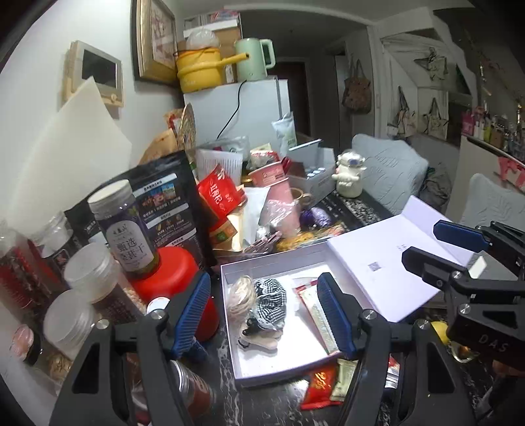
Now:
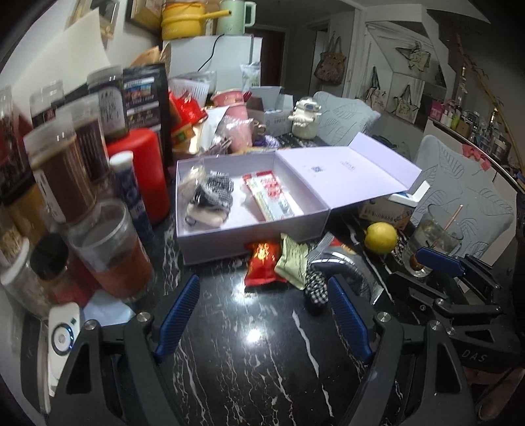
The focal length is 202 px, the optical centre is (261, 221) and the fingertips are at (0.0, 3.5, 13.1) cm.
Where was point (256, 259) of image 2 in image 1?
[314, 389]
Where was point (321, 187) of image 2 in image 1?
[381, 295]
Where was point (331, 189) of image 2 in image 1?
[391, 298]
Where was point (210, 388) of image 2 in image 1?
out of view
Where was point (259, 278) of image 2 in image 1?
[316, 402]
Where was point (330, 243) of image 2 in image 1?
[388, 366]
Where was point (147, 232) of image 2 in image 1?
[200, 357]
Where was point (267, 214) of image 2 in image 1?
[324, 332]
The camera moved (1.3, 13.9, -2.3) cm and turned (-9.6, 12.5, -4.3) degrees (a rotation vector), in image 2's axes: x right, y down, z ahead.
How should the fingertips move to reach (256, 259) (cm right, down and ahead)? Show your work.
Match in image 1: (314, 389)
Lens distortion: too large to triangulate
Depth: about 25.4 cm
Right of the camera = (x - centre x) * depth / focal length = (256 - 261) * 25.4 / 202 = -0.6 cm
Down from the camera = (y - centre y) * depth / focal length = (259 - 221) * 25.4 / 202 = 4.8 cm
From the fingertips = (right, down, depth) - fingertips = (-0.6, 4.8, 25.4) - (0.0, 3.5, 13.1) = (-0.6, 1.3, 12.3) cm
Between the fingers? no
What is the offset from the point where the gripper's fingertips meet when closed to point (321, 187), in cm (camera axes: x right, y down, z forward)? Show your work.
Match in image 1: (381, 295)
Lens distortion: too large to triangulate
Depth: about 33.5 cm
Right of the camera: about 10.4 cm
Down from the camera: about -5.9 cm
From the fingertips = (right, down, depth) - fingertips = (10.4, -5.9, 33.5) - (0.0, 3.5, 13.1) = (10.4, -9.4, 20.4) cm
Between the fingers? no
